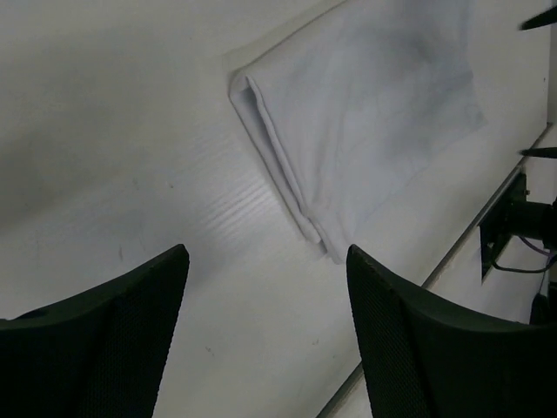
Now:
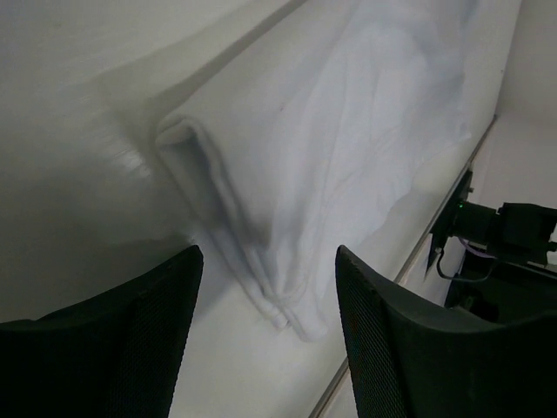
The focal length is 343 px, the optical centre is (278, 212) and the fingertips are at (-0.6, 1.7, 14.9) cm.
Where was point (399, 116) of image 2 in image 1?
[407, 104]
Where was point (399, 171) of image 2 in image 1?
[417, 149]
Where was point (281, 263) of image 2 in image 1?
[309, 184]
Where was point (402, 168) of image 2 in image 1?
[419, 148]
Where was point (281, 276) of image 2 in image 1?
[310, 193]
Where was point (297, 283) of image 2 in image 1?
[321, 197]
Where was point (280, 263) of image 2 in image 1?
[307, 181]
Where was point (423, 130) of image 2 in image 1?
[436, 116]
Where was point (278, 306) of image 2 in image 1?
[311, 220]
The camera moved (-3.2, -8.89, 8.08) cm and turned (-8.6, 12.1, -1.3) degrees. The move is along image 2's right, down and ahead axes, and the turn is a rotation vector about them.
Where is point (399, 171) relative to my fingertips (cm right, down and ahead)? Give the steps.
Match in image 1: (417, 149)
Lens distortion: small
Without the rotation = (417, 149) rotated by (8.6, -12.1, 1.3) degrees = (344, 102)
Shift in y = 102 - 171 = -69 px
Pixels from centre = 102 - 212 = -110 px
Depth = (focal length × move down - pixels from centre × move ahead) / shift = (343 × (-8.89) - (-110) × 8.08) / (-69) = (-3049.27 - (-888.8)) / (-69) = -2160.47 / (-69) = 31.3 cm
Right of the camera = (x - centre x) × depth / focal length = (399 - 278) × 31.3 / 343 = 11.0 cm
Down from the camera = (y - centre y) × depth / focal length = (171 - 212) × 31.3 / 343 = -3.7 cm
Offset = (right, down, depth) - fingertips = (11.0, -3.7, 31.3) - (-0.6, 1.7, 14.9) = (11.6, -5.4, 16.4) cm
Would the fingertips close on that exact spot? no
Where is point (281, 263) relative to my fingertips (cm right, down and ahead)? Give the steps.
Match in image 1: (309, 184)
Lens distortion: small
Without the rotation = (309, 184) rotated by (8.6, -12.1, 1.3) degrees = (237, 131)
Shift in y = 131 - 263 = -132 px
Pixels from centre = 131 - 212 = -81 px
Depth = (focal length × move down - pixels from centre × move ahead) / shift = (343 × (-8.89) - (-81) × 8.08) / (-132) = (-3049.27 - (-654.48)) / (-132) = -2394.79 / (-132) = 18.1 cm
Right of the camera = (x - centre x) × depth / focal length = (281 - 278) × 18.1 / 343 = 0.2 cm
Down from the camera = (y - centre y) × depth / focal length = (263 - 212) × 18.1 / 343 = 2.7 cm
Offset = (right, down, depth) - fingertips = (0.2, 2.7, 18.1) - (-0.6, 1.7, 14.9) = (0.8, 1.0, 3.2) cm
Would the fingertips close on that exact spot? no
